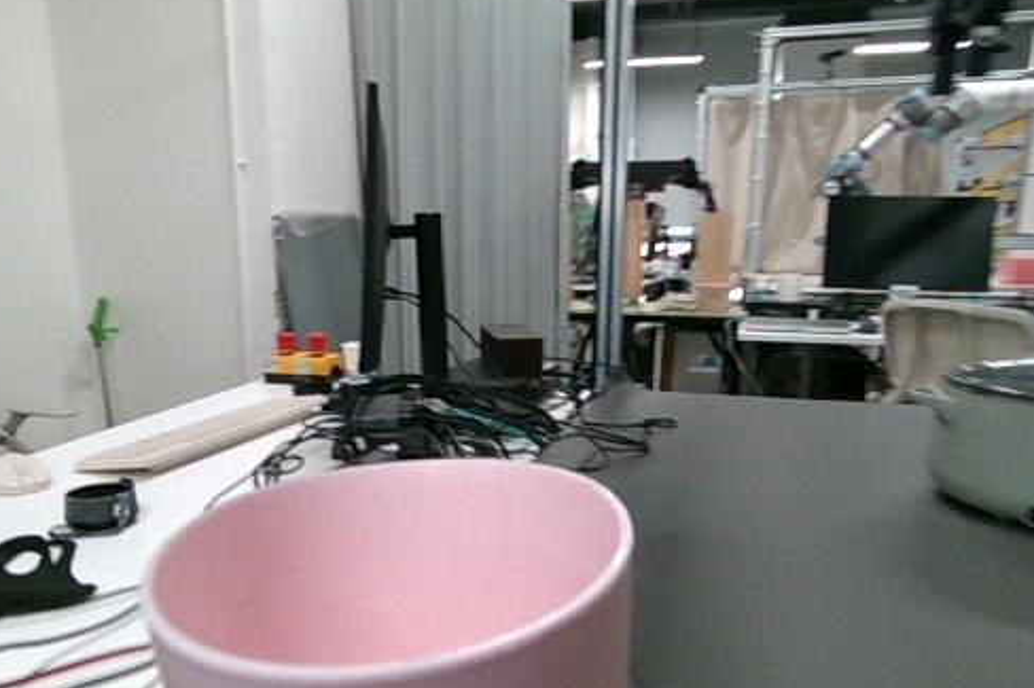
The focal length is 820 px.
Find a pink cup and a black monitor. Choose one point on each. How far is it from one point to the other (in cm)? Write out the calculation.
Pink cup: pixel (393, 642), depth ≈ 15.0 cm
Black monitor: pixel (929, 244), depth ≈ 279.5 cm
Gap in the image plane ≈ 167.5 cm
Depth gap = 279.5 - 15.0 = 264.5 cm
Total distance = √(gap in the image plane² + depth gap²) = √(167.5² + 264.5²) = 313.1 cm
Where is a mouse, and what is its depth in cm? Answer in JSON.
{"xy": [15, 473], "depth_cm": 102.1}
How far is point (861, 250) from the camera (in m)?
2.819
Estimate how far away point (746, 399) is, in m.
1.489
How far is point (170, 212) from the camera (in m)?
2.461
